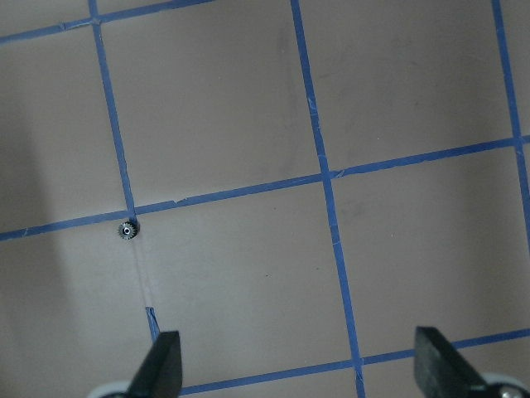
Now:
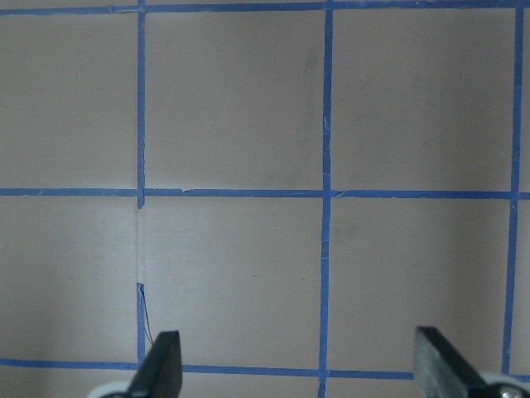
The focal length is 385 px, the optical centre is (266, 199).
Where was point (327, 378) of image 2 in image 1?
[362, 366]
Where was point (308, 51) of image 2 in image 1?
[278, 32]
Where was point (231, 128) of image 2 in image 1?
[213, 126]
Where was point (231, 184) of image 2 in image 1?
[224, 185]
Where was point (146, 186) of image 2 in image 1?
[136, 204]
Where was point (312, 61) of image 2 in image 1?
[284, 41]
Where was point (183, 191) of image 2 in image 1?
[176, 202]
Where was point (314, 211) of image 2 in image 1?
[316, 197]
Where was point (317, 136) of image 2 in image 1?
[304, 118]
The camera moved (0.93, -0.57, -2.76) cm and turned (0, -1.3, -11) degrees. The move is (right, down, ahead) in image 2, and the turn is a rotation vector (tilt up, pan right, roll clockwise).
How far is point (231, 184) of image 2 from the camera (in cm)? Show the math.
Same point in image 1: (224, 185)
Lens distortion: small
With the camera's turn undone = (224, 185) rotated by (0, 1.3, 11) degrees = (236, 178)
Parallax in y = 178 − 184 = -6 px, too small to triangulate
Depth ≈ 50.8 cm
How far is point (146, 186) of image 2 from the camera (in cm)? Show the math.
Same point in image 1: (136, 204)
Lens distortion: small
With the camera's turn undone = (136, 204) rotated by (0, 1.3, 11) degrees = (147, 180)
Parallax in y = 180 − 186 = -6 px, too small to triangulate
Depth ≈ 51.4 cm
